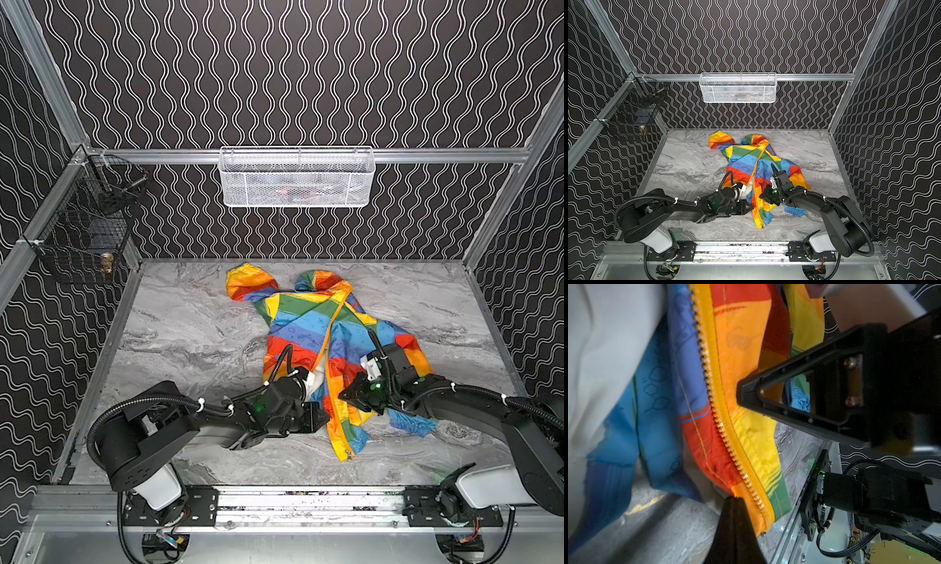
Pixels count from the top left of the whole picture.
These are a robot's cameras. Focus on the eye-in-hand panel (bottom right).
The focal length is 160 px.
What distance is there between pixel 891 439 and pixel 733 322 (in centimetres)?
9.7

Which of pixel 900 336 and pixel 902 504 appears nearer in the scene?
pixel 900 336

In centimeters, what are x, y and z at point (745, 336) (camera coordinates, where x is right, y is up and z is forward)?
(-0.5, 4.8, 8.9)

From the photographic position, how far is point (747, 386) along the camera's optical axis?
9.4cm

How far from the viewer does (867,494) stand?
29.1 centimetres

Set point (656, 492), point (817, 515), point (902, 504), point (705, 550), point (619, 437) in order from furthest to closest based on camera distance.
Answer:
point (817, 515), point (902, 504), point (705, 550), point (656, 492), point (619, 437)

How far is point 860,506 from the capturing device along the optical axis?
0.972ft

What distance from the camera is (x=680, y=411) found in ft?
0.24

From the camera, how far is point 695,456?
8.1 centimetres

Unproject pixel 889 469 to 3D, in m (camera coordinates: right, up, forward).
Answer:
(0.225, -0.071, 0.296)

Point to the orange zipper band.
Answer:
(722, 419)

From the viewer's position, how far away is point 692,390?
0.07 m

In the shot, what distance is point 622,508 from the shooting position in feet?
0.22

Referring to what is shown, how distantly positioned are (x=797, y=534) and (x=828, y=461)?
210 mm

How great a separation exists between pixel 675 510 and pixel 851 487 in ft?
1.03

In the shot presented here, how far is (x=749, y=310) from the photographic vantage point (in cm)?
8.5

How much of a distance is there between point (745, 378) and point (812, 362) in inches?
1.64

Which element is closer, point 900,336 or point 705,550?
point 900,336
